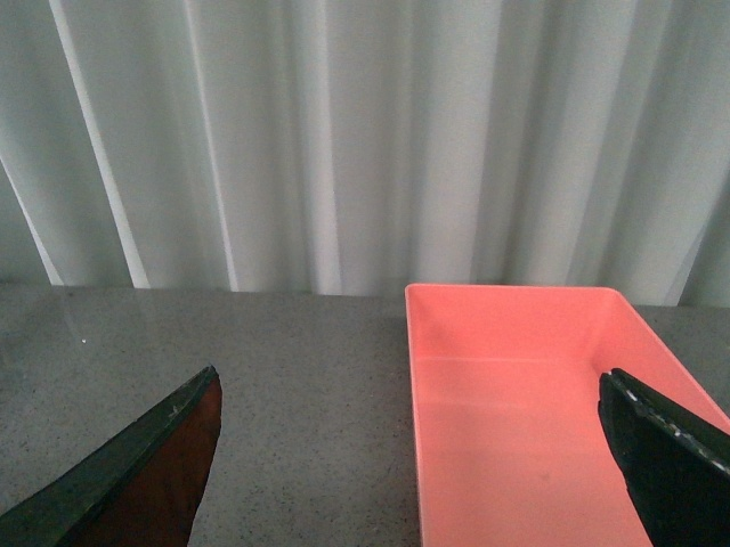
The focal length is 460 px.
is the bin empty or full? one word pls empty
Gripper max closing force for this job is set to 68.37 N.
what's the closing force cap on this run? 68.37 N
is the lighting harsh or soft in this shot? soft and fairly even
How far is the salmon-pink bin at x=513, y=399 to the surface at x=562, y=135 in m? about 0.337m
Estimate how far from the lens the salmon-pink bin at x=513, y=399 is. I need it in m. about 0.507m
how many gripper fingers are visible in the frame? two
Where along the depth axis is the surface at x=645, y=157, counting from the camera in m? about 0.598m
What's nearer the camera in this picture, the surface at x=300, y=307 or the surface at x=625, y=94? the surface at x=625, y=94
